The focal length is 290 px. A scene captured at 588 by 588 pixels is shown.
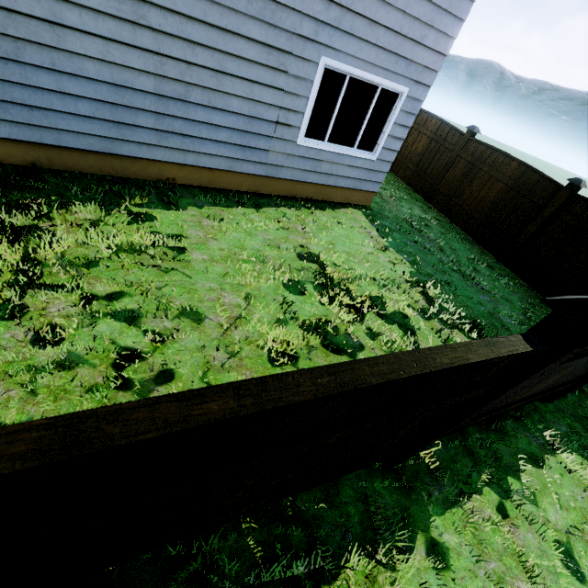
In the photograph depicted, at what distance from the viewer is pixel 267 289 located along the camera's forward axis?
423 cm

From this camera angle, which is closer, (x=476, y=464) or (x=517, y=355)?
(x=517, y=355)

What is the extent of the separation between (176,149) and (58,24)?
74.4 inches

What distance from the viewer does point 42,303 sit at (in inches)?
120

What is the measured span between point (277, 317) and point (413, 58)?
17.6ft

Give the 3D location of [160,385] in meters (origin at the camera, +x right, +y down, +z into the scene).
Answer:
(-1.28, 0.87, 2.81)

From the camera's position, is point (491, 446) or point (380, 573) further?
point (491, 446)

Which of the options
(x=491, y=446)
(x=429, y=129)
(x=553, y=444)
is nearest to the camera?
(x=491, y=446)

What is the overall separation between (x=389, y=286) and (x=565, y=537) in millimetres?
3460

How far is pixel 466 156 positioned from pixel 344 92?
4863 millimetres

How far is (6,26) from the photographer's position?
350 centimetres

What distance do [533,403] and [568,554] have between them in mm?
1802

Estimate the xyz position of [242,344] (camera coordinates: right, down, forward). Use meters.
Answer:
(-0.60, 0.59, 3.42)

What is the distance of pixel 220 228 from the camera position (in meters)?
4.97

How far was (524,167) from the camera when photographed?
23.1ft

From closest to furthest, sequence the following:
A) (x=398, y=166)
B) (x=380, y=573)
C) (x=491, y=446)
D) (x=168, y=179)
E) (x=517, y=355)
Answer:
(x=517, y=355) → (x=380, y=573) → (x=491, y=446) → (x=168, y=179) → (x=398, y=166)

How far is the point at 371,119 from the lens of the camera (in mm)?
5965

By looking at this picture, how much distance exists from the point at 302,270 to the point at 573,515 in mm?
4178

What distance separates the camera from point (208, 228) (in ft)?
16.0

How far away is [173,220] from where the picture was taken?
4750 mm

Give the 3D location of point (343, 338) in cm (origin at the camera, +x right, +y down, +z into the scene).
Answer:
(66, 60, 398)

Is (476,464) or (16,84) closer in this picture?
(476,464)

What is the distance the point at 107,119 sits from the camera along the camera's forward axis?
446 cm
